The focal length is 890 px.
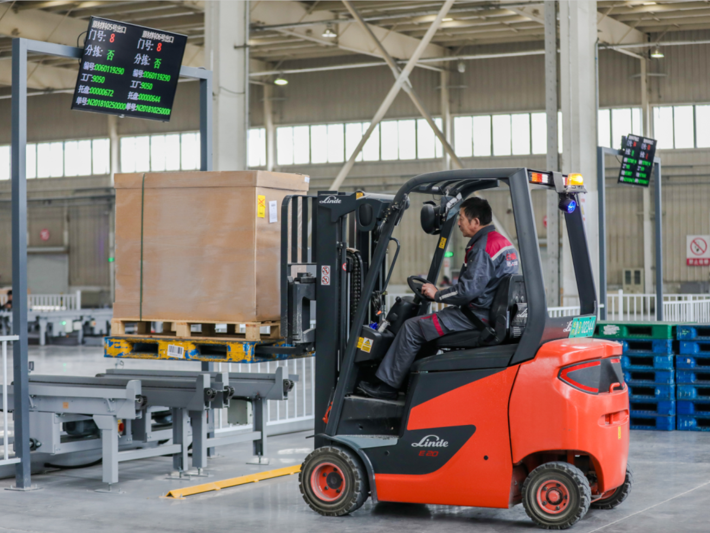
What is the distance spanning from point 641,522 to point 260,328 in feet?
9.05

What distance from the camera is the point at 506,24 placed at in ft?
90.5

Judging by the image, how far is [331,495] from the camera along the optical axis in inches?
223

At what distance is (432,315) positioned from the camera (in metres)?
5.49

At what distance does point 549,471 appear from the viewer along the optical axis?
517 centimetres

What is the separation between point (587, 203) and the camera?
14.7 metres

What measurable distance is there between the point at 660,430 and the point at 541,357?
498 cm

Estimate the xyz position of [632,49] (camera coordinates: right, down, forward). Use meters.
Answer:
(8.98, -7.04, 28.67)

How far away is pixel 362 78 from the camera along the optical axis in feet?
104

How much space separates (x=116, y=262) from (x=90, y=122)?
100 feet

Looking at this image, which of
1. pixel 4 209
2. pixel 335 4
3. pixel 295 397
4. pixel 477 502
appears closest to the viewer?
pixel 477 502

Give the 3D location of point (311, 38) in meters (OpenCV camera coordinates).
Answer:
(-1.19, -6.24, 24.37)

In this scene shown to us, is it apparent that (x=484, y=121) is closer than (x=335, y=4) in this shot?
No

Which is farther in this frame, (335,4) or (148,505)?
(335,4)

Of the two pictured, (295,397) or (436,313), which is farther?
(295,397)

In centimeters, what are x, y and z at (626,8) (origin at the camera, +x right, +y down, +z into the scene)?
(784, -743, 2555)

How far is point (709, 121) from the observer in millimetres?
28362

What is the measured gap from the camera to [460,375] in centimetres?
533

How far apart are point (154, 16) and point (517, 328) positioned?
74.5ft

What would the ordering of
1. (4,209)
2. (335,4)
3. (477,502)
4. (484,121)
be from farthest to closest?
1. (4,209)
2. (484,121)
3. (335,4)
4. (477,502)

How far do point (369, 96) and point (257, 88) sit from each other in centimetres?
446

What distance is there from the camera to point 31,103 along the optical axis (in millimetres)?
36084

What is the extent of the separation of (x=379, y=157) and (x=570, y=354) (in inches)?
1061
